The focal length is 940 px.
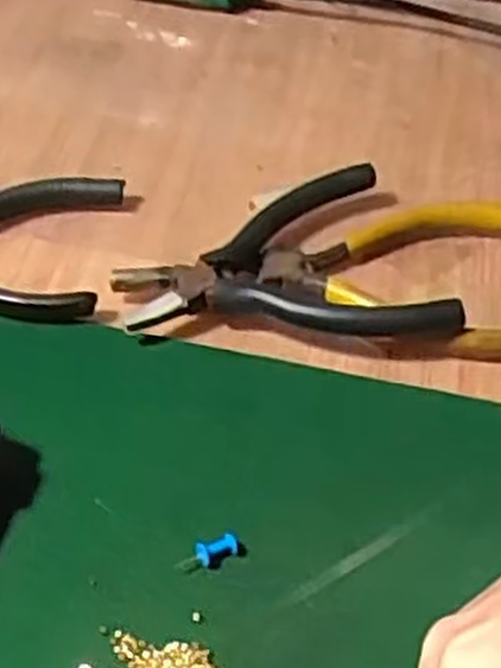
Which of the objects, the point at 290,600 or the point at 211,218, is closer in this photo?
the point at 290,600

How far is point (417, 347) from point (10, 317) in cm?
16.0

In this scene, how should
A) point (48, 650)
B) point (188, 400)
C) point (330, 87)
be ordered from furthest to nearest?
point (330, 87), point (188, 400), point (48, 650)

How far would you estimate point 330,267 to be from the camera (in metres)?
0.399

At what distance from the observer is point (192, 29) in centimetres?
53.9

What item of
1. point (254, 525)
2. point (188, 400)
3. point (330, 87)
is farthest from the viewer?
point (330, 87)

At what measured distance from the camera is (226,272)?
37.6 centimetres

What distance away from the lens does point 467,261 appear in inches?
16.02

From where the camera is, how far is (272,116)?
47.4cm

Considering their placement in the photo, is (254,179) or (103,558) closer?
(103,558)

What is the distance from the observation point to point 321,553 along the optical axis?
0.312 metres

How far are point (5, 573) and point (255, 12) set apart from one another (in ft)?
1.180

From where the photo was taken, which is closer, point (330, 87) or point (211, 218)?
point (211, 218)

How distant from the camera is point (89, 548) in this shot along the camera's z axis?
0.309 m

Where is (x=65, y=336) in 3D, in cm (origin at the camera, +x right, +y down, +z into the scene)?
(-7.3, 0.1, 37.1)

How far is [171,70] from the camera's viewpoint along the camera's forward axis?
512mm

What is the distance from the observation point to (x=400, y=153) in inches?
17.84

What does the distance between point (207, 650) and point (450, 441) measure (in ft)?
0.387

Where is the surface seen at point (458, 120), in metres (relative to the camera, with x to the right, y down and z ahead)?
(0.100, -0.102, 0.479)

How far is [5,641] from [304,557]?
10.1 centimetres

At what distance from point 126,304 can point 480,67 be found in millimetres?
243

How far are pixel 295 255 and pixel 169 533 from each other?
0.436 ft

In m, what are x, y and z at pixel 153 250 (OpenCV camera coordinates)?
(-0.042, -0.035, 0.410)
